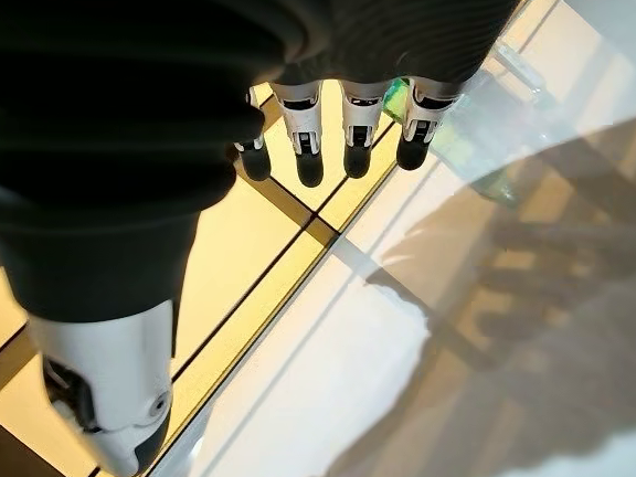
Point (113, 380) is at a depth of 0.066 meters.
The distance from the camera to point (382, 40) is 0.080 meters.
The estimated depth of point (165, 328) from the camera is 0.068 meters.
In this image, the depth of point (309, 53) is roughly 0.069 meters.
